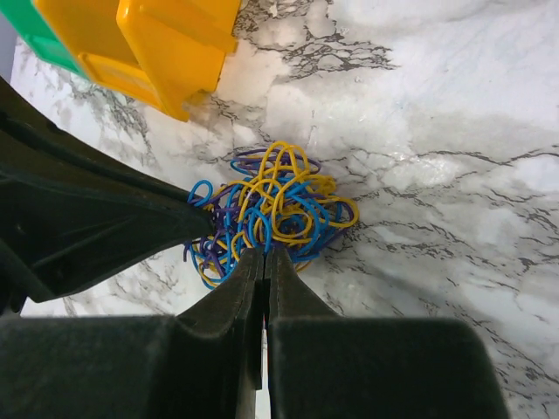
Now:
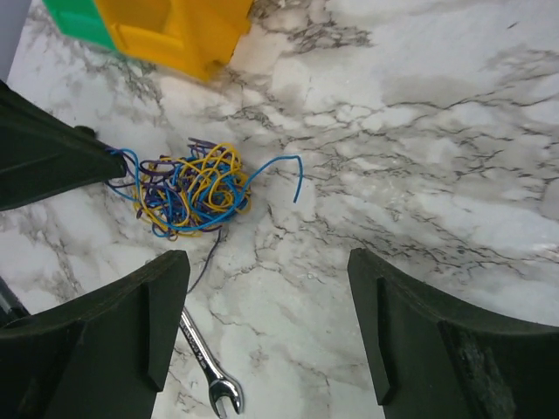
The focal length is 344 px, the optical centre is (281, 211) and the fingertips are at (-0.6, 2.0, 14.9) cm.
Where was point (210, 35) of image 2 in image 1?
[184, 63]
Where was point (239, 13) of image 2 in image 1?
[221, 30]
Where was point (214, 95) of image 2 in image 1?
[202, 130]
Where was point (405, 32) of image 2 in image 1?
[441, 48]
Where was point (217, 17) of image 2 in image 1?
[191, 41]
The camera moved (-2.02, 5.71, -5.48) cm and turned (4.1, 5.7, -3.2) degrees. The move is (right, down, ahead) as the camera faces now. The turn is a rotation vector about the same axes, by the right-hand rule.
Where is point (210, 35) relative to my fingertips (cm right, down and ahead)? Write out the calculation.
In image 1: (184, 63)
Lens distortion: small
With the camera's turn undone = (184, 63) rotated by (-4.1, -5.7, 3.2) degrees = (157, 81)
Parallax in x = 157 − 210 = -53 px
Pixels from centre = 157 − 281 = -124 px
Depth = (focal length × move right − pixels from centre × move ahead) ÷ parallax = (344 × (-2.02) − (-124) × (-5.48)) ÷ (-53) = (-694.88 − 679.52) ÷ (-53) = -1374.4 ÷ (-53) = 25.9 cm
Right of the camera = (x − centre x) × depth ÷ focal length = (210 − 281) × 25.9 ÷ 344 = -5.3 cm
Down from the camera = (y − centre y) × depth ÷ focal length = (35 − 211) × 25.9 ÷ 344 = -13.3 cm
Offset = (right, down, depth) − fingertips = (-5.3, -13.3, 25.9) − (-0.6, 2.0, 14.9) = (-4.7, -15.3, 11.0) cm
Would closing now pinch that exact spot? no
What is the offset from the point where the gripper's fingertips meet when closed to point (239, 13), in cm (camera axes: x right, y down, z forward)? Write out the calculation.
In image 1: (221, 30)
Lens distortion: small
With the camera's turn undone = (221, 30) rotated by (-4.1, -5.7, 3.2) degrees = (197, 53)
Parallax in x = 197 − 239 = -42 px
Pixels from centre = 197 − 281 = -84 px
Depth = (focal length × move right − pixels from centre × move ahead) ÷ parallax = (344 × (-2.02) − (-84) × (-5.48)) ÷ (-42) = (-694.88 − 460.32) ÷ (-42) = -1155.2 ÷ (-42) = 27.5 cm
Right of the camera ≈ -3.4 cm
Down from the camera ≈ -16.0 cm
Offset = (right, down, depth) − fingertips = (-3.4, -16.0, 27.5) − (-0.6, 2.0, 14.9) = (-2.8, -18.0, 12.6) cm
Would closing now pinch that exact spot? no
